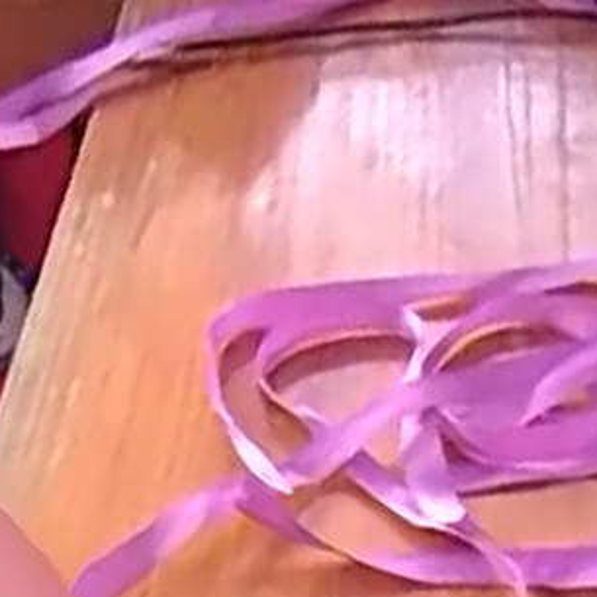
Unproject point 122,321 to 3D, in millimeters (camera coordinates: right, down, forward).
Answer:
(-50, 7, 455)

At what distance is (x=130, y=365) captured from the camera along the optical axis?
434 millimetres

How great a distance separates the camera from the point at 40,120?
56.7 centimetres

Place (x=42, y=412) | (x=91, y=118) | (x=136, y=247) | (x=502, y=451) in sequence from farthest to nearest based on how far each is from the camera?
(x=91, y=118) → (x=136, y=247) → (x=42, y=412) → (x=502, y=451)

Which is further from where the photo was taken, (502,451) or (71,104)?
(71,104)

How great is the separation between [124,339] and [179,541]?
95mm

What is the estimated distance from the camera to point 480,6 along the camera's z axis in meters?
0.587

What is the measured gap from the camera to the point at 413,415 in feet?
1.277

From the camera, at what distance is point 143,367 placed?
43.1cm

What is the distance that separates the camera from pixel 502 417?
38.4 centimetres

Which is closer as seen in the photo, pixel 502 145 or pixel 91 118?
pixel 502 145

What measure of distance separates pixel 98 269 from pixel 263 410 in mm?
98

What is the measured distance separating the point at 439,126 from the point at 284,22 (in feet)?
0.294

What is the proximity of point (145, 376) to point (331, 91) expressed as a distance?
15.7 centimetres

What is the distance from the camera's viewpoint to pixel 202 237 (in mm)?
483

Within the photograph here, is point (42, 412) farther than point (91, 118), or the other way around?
point (91, 118)

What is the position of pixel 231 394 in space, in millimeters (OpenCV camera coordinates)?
(-18, 25, 417)

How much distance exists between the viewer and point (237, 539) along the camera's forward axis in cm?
36.9

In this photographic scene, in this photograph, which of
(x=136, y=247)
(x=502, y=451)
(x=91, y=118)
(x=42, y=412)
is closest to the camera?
(x=502, y=451)

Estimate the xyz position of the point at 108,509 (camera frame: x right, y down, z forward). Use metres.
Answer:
(-0.047, 0.052, 0.389)

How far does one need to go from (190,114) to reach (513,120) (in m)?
0.112

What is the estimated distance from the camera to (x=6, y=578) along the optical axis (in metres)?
0.292
